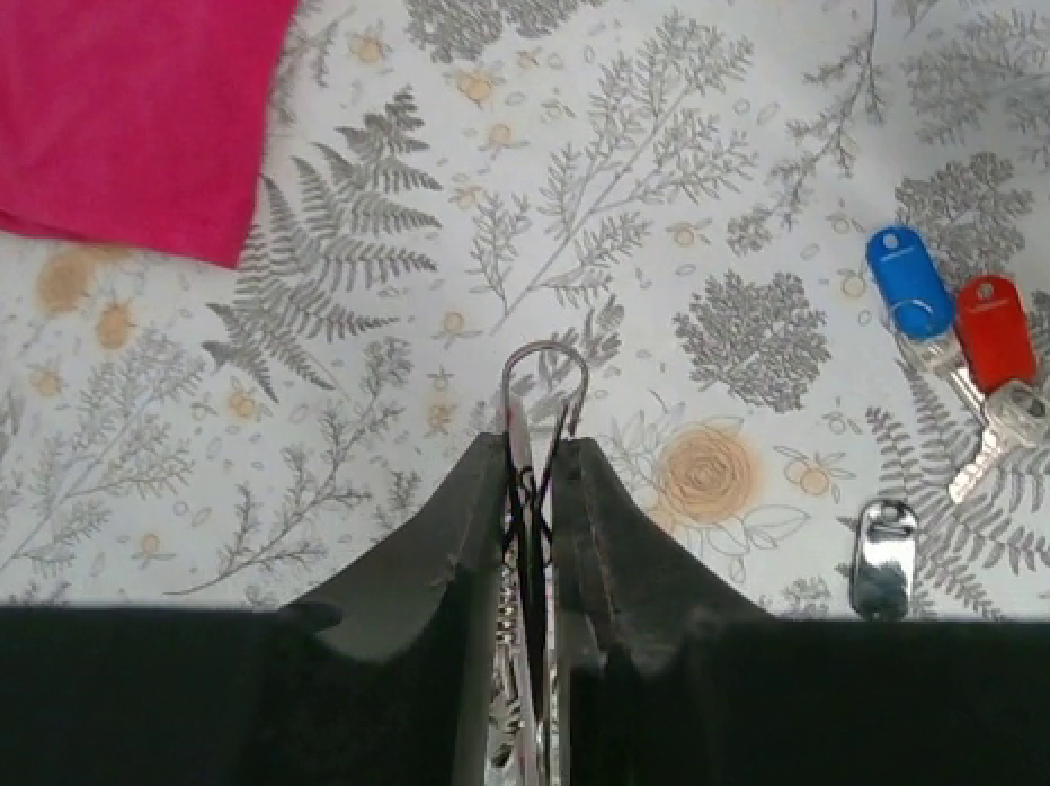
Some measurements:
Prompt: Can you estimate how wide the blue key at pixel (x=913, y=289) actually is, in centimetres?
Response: 2.2 centimetres wide.

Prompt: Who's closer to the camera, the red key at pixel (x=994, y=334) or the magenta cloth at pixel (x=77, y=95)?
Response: Looks like the red key.

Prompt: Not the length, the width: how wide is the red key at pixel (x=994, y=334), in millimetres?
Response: Probably around 24 millimetres.

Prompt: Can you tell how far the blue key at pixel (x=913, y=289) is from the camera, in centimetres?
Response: Depth: 34.5 centimetres.

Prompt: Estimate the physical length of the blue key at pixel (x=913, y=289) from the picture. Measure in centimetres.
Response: Roughly 4.7 centimetres at its longest.

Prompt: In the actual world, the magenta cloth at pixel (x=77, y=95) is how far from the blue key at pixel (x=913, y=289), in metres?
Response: Roughly 0.392 metres in a straight line.

